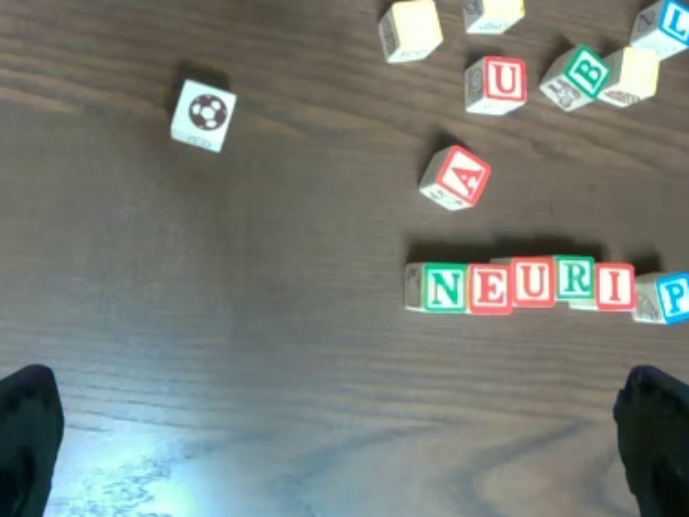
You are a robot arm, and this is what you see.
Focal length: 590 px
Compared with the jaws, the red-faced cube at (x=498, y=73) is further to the right in the image.
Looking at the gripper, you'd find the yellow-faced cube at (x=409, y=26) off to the right in this shot.
